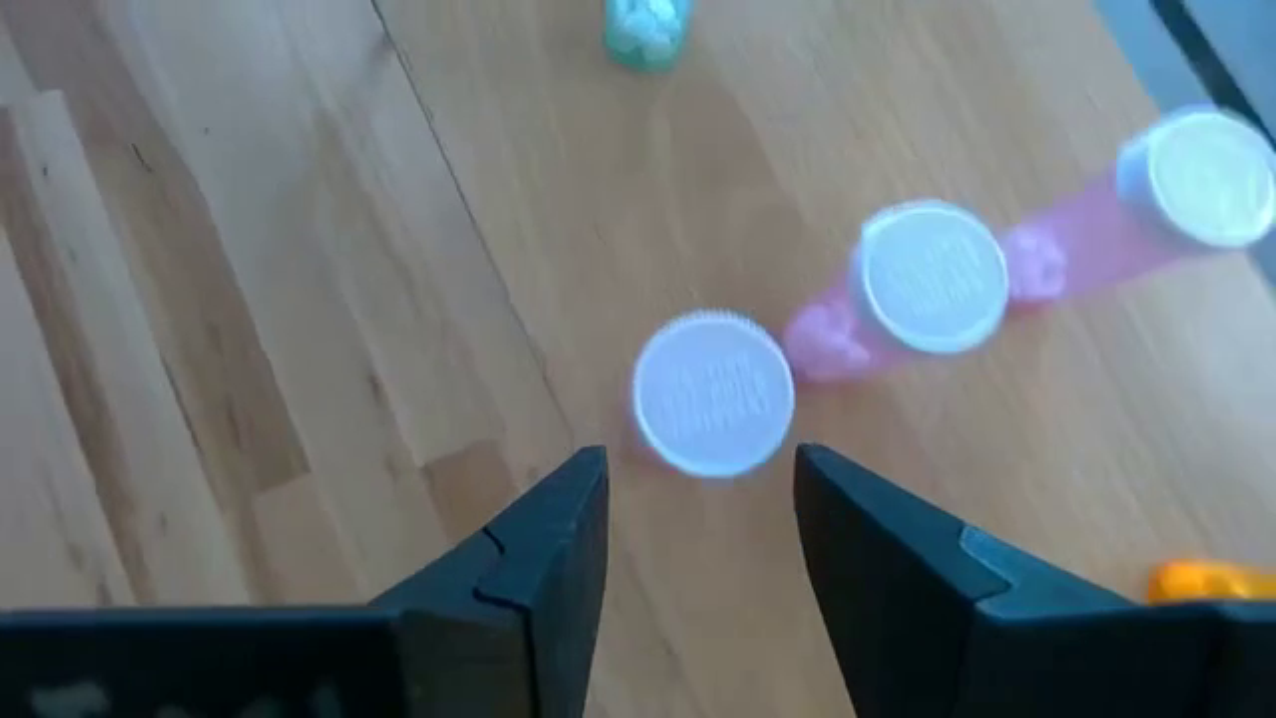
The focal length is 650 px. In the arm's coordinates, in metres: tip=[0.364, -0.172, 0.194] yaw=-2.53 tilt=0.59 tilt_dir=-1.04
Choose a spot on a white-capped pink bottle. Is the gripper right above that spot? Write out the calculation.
White-capped pink bottle: at (712, 391)
Spot straight below the gripper: (713, 469)
Offset right in the image ≈ 0.000 m
Offset up in the image ≈ 0.014 m
Image right, in the arm's axes = (cos(yaw), sin(yaw)) = (cos(-2.53), sin(-2.53)) = (-0.819, -0.574)
Image up, in the arm's axes = (-sin(yaw), cos(yaw)) = (0.574, -0.819)
Move = offset right * image right + offset up * image up = 0.000 * (-0.819, -0.574) + 0.014 * (0.574, -0.819) = (0.008, -0.011) m
Goal = tip + move = (0.364, -0.172) + (0.008, -0.011) = (0.372, -0.183) m
Distance to move = sqrt(0.008^2 + (-0.011)^2) = 0.014 m
Lined up (within 0.02 m)? 0.014 < 0.02, so yes
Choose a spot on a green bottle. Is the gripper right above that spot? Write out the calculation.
Green bottle: at (642, 30)
Spot straight below the gripper: (713, 469)
Offset right in the image ≈ -0.011 m
Offset up in the image ≈ 0.118 m
Image right, in the arm's axes = (cos(yaw), sin(yaw)) = (cos(-2.53), sin(-2.53)) = (-0.819, -0.574)
Image up, in the arm's axes = (-sin(yaw), cos(yaw)) = (0.574, -0.819)
Move = offset right * image right + offset up * image up = -0.011 * (-0.819, -0.574) + 0.118 * (0.574, -0.819) = (0.077, -0.090) m
Goal = tip + move = (0.364, -0.172) + (0.077, -0.090) = (0.441, -0.262) m
Distance to move = sqrt(0.077^2 + (-0.090)^2) = 0.118 m
Lined up (within 0.02 m)? 0.118 >= 0.02, so no
